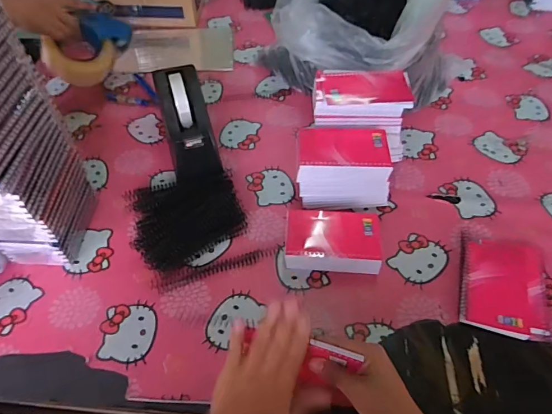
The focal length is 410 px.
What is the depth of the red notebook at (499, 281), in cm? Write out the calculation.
Endpoints: (509, 240), (509, 336)
True size ≈ 13.1 cm
Size in the image = 336 - 240 = 96 px
Distance = focal length * true size / size in the image = 410 * 13.1 / 96 = 55.9 cm
